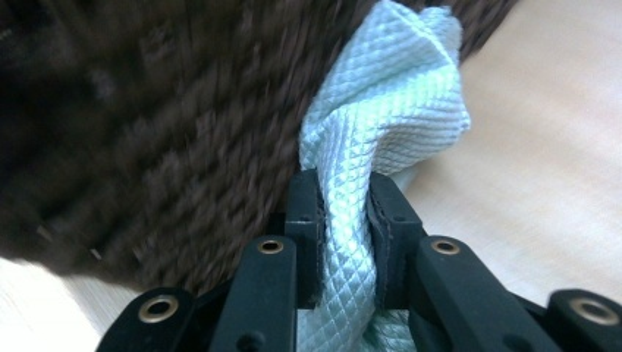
Question: The spot at (x=517, y=44) and the spot at (x=411, y=96): which of them is farther from the lens?
Answer: spot at (x=517, y=44)

Question: How far off is the cloth at (x=389, y=94) from whoever took this picture, in centimetres? Number only.
Answer: 8.7

Question: Is the spot at (x=305, y=261) in front of the spot at (x=74, y=286), as seen from the camera? Yes or no?
Answer: yes

Question: The spot at (x=349, y=241) or the spot at (x=476, y=68): which one is farther away from the camera?
Answer: spot at (x=476, y=68)

